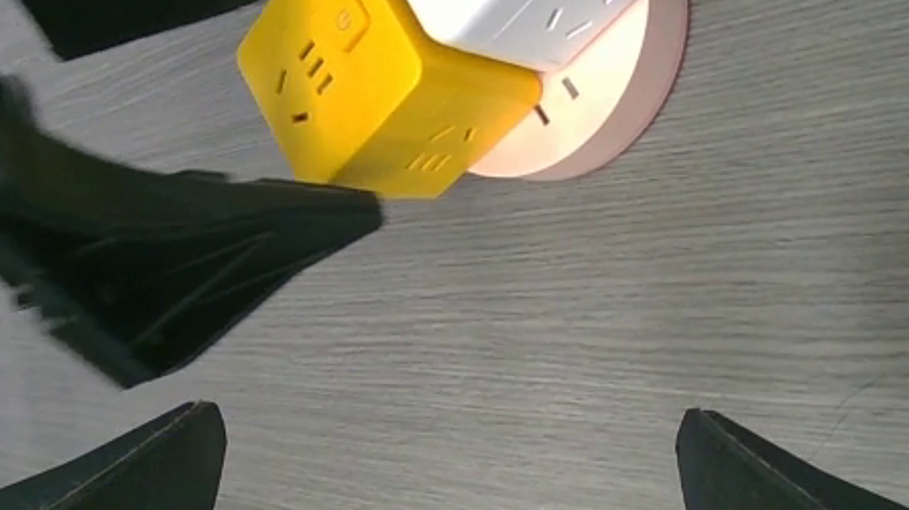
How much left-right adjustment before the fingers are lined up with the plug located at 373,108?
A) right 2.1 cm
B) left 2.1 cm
B)
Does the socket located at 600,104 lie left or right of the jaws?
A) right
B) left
A)
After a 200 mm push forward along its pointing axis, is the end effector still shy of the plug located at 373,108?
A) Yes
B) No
B)
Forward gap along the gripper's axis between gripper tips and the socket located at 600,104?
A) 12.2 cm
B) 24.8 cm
A)
